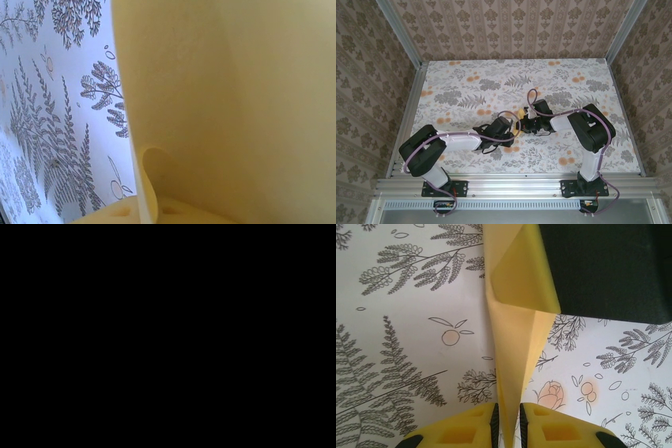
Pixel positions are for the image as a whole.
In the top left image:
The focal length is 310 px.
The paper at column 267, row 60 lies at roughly 2.4 inches from the camera.
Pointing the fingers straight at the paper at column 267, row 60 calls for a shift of 0.9 inches to the right and 2.0 inches up.
